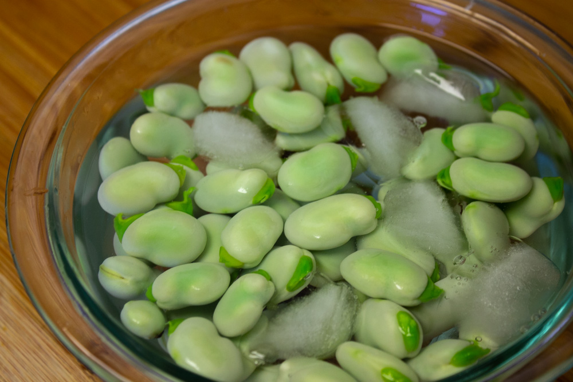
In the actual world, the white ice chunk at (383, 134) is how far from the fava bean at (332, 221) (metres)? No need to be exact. 0.04
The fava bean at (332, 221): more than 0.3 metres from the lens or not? Nope
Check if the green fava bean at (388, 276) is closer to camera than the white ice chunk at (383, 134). Yep
